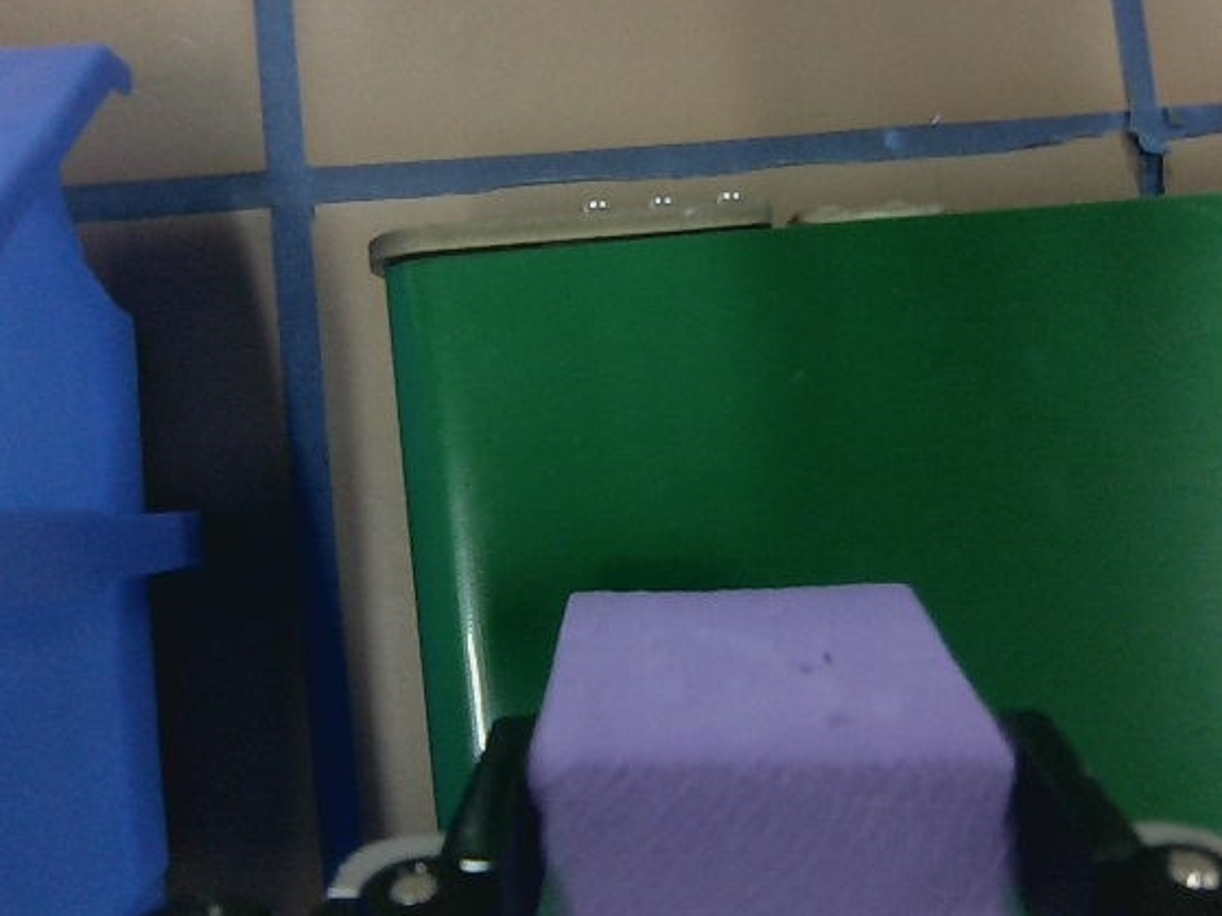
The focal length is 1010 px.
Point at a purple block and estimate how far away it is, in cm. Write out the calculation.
Location: (757, 755)
Endpoints: (532, 753), (1008, 753)
Size in the image = 1008 − 532 = 476 px
Real size ≈ 6.2 cm
Distance = focal length × real size / size in the image = 1010 × 6.2 / 476 = 13.2 cm
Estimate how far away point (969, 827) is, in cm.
13.1
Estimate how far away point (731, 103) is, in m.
0.283
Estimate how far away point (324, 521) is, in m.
0.260
